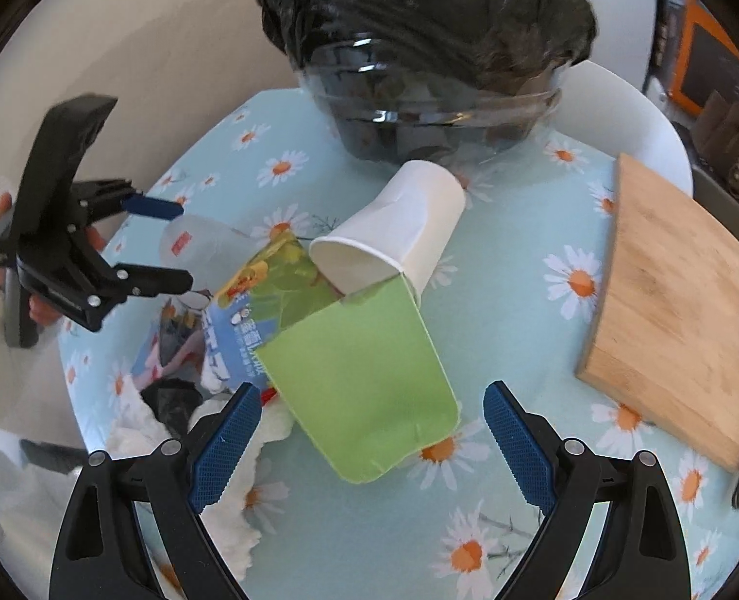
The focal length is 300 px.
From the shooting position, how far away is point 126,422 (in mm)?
117

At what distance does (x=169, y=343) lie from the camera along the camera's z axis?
15.2 centimetres

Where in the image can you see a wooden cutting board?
(676,312)

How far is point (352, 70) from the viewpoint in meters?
0.144

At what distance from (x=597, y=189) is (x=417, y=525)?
30.4cm

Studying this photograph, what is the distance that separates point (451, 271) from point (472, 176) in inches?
3.96

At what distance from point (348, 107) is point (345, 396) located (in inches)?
7.34

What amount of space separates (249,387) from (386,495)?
10.5 centimetres

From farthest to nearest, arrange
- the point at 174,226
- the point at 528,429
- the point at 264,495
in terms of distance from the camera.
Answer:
the point at 174,226 > the point at 264,495 > the point at 528,429

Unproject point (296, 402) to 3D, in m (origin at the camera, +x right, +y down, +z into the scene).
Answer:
(-0.033, 0.045, 0.125)

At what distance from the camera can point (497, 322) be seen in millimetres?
176

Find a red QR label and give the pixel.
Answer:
(179, 243)

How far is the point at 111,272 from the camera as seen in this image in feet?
0.390

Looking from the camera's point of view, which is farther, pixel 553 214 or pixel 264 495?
pixel 553 214

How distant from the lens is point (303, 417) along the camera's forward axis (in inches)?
4.90

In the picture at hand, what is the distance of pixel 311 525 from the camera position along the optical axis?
141mm

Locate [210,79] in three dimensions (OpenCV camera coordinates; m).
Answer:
(-0.292, -0.408, 0.379)

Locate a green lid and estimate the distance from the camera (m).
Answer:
(360,385), 0.130 m

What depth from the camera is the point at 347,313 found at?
13.8 cm

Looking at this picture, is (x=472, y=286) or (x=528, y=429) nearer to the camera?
(x=528, y=429)

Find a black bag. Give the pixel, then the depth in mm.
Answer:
[433,55], 115 mm
